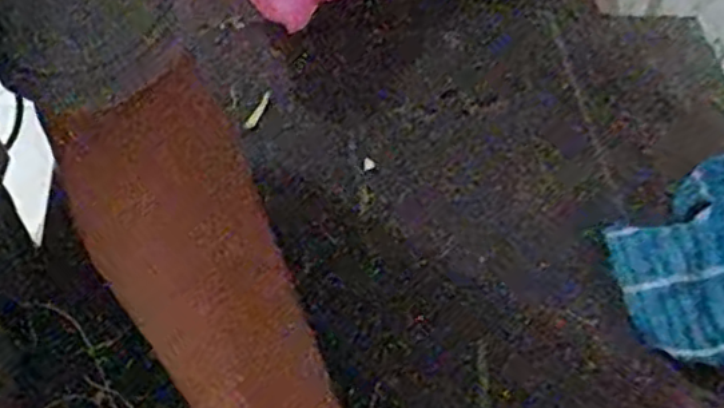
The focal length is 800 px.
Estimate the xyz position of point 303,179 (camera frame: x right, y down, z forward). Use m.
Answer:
(-0.038, -0.016, 0.509)

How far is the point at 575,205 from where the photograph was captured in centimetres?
51.3

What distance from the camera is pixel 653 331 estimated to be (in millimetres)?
477

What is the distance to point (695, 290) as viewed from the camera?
0.476 meters

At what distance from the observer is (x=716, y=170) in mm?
531

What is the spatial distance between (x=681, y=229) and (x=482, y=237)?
0.112 m

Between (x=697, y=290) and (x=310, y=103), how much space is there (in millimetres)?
251

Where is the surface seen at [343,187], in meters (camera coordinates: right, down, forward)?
(-0.012, -0.011, 0.505)

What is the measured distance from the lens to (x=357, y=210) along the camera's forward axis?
51.0 centimetres

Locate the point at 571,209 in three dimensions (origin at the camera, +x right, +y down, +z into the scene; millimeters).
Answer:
(127, 2, 511)

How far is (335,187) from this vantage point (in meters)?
0.511

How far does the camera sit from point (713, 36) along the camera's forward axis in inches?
26.21

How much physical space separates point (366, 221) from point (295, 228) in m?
0.048

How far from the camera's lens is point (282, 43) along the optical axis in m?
0.513

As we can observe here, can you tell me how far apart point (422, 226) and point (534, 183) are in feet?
0.257

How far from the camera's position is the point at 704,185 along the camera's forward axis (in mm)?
530

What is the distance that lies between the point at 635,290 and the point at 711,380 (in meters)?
0.059

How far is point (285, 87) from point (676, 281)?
0.259 metres
